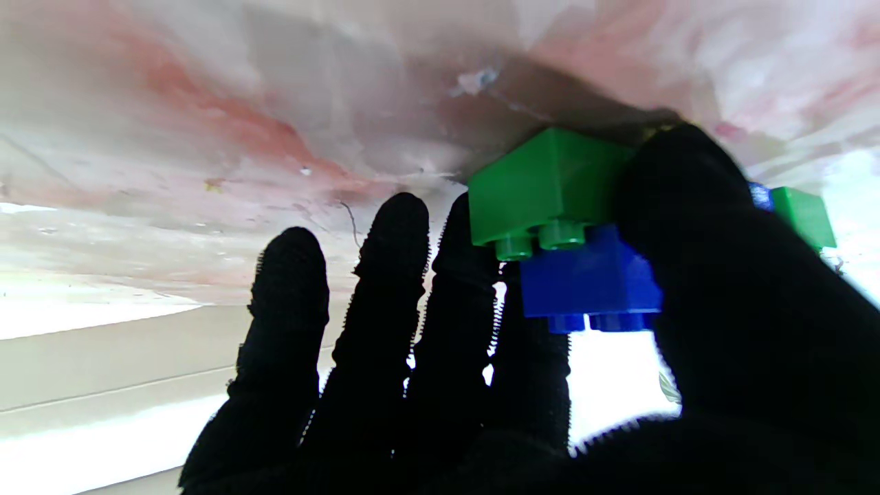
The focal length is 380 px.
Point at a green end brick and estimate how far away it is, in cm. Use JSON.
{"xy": [539, 193], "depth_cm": 7.8}
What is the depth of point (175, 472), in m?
0.33
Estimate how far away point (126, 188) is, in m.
0.10
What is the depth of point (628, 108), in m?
0.08
